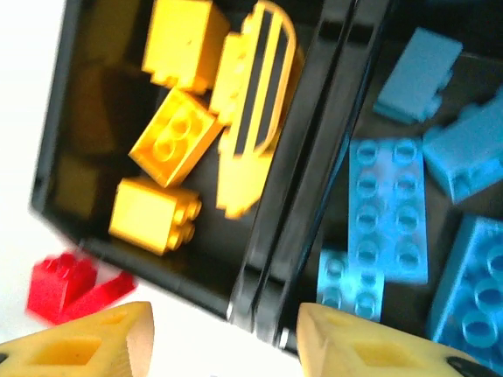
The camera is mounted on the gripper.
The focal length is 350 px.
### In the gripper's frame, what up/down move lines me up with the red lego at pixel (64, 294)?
Move 9.2 cm down.

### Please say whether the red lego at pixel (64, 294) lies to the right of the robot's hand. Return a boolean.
False

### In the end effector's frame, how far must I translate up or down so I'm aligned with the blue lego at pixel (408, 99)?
It's 4.4 cm up.

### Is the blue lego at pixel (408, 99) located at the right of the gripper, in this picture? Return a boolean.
True

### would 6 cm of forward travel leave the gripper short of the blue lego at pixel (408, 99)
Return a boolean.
True

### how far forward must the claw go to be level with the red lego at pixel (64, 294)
Looks like 10.7 cm.

